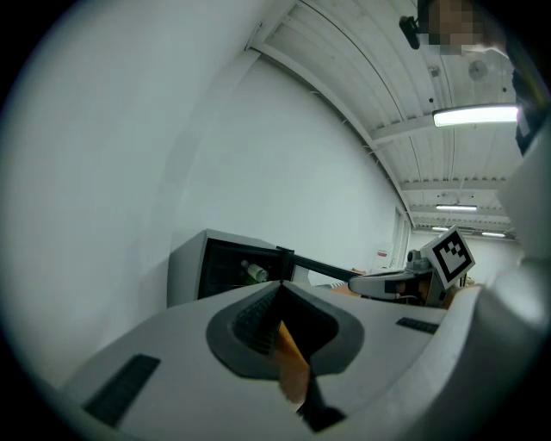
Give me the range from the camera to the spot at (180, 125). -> 54.7 cm
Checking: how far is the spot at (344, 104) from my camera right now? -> 120.4 cm
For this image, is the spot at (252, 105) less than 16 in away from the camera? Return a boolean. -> false
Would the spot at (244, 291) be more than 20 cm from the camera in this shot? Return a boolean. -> false
